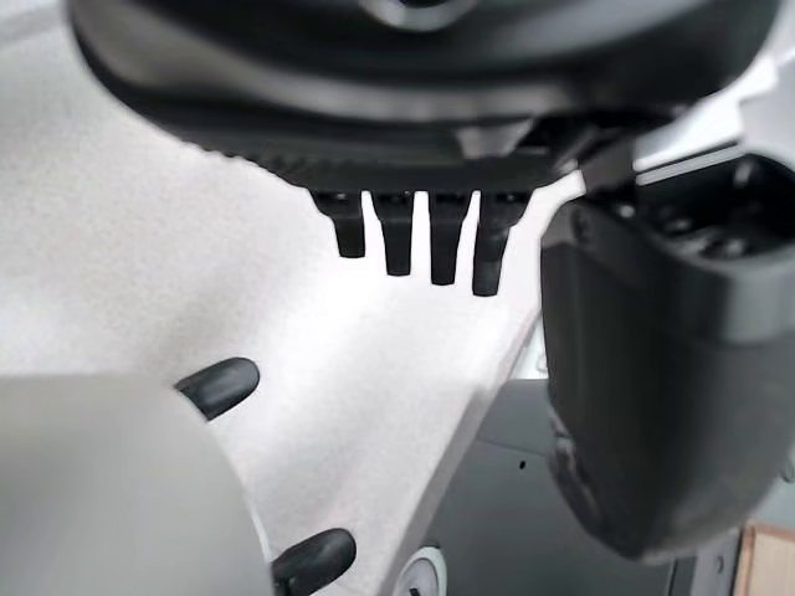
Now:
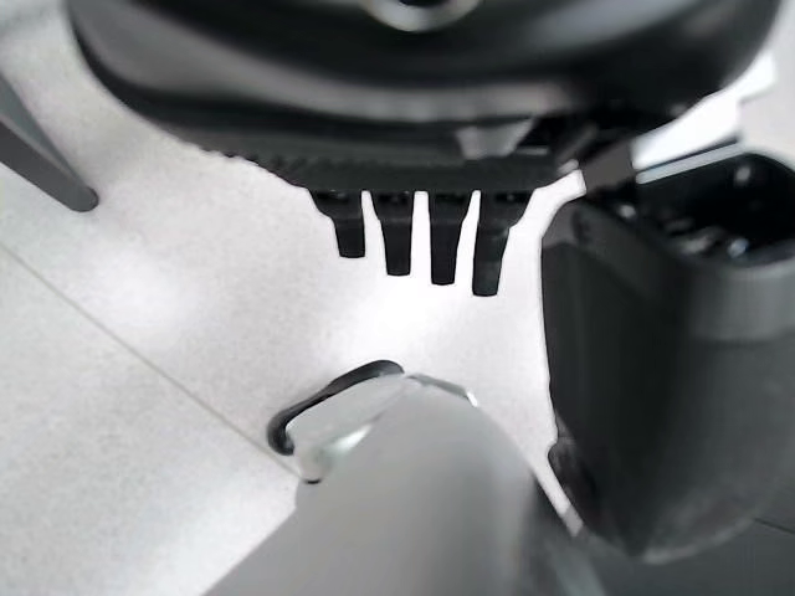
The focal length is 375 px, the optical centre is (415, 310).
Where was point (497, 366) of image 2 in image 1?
[338, 361]
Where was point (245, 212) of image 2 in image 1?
[42, 225]
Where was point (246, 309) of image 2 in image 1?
[47, 327]
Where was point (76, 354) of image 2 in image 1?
out of view
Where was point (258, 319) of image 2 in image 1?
[63, 336]
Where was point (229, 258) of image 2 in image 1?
[24, 274]
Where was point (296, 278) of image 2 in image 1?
[106, 290]
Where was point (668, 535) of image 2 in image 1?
on the gripper
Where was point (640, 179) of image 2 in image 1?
on the gripper
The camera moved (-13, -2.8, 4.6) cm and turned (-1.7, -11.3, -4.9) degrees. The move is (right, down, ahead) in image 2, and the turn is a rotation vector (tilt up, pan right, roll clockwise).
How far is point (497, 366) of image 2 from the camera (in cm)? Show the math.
Same point in image 1: (338, 361)
Lens distortion: small
Without the rotation = (338, 361) rotated by (1.7, 11.3, 4.9) degrees = (410, 345)
Parallax in x = 410 - 497 = -87 px
Pixels from centre = 410 - 415 = -5 px
Depth = (focal length * move right - pixels from centre * move ahead) / parallax = (375 * (-13) - (-5) * 4.6) / (-87) = (-4875 - (-23)) / (-87) = -4852 / (-87) = 55.8 cm
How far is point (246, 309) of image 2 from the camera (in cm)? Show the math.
Same point in image 1: (47, 327)
Lens distortion: small
Without the rotation = (47, 327) rotated by (1.7, 11.3, 4.9) degrees = (170, 290)
Parallax in x = 170 - 246 = -76 px
Pixels from centre = 170 - 415 = -245 px
Depth = (focal length * move right - pixels from centre * move ahead) / parallax = (375 * (-13) - (-245) * 4.6) / (-76) = (-4875 - (-1127)) / (-76) = -3748 / (-76) = 49.3 cm
